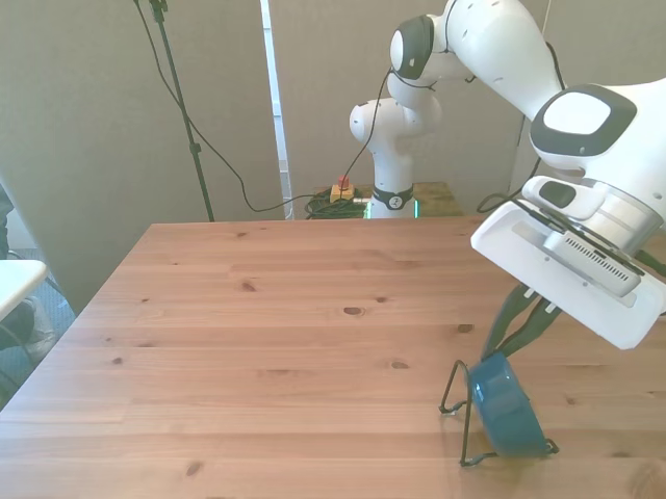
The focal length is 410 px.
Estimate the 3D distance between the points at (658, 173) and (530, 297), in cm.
16.6
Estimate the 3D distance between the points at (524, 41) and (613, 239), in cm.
33.1
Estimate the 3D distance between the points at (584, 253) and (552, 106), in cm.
17.1
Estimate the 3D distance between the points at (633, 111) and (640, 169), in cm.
6.4
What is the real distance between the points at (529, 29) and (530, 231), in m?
0.318
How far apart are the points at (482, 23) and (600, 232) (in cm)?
36.5
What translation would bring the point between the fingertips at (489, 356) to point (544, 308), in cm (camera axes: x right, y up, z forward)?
4.8, 6.0, -3.1
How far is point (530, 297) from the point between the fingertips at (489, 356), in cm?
8.3
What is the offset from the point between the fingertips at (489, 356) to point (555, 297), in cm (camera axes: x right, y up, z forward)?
5.4, 7.3, -4.1
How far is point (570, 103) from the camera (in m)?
0.442
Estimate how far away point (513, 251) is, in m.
0.441
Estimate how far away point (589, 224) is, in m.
0.398
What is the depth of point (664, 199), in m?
0.381
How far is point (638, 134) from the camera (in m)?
0.391
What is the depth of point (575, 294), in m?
0.425
